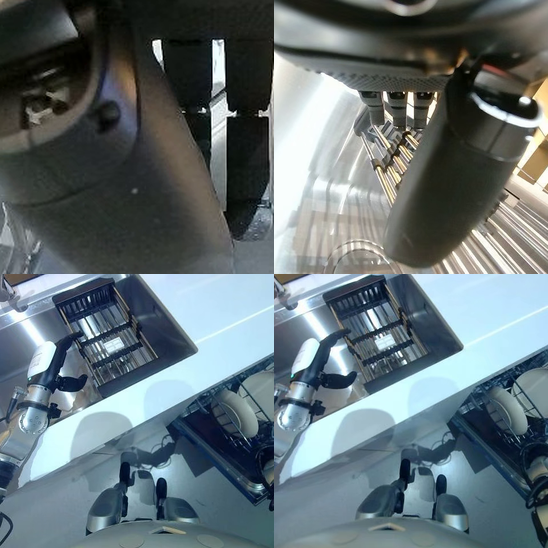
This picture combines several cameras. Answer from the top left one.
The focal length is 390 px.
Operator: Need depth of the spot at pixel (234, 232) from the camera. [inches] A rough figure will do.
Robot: 5 in
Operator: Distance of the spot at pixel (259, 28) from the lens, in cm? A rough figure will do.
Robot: 7 cm
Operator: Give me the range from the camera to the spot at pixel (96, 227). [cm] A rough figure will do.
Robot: 7 cm
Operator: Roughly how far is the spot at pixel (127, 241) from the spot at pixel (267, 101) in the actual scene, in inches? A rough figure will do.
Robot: 3 in
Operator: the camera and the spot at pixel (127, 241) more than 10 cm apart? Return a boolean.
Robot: False
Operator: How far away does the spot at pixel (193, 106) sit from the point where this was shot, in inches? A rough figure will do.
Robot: 5 in
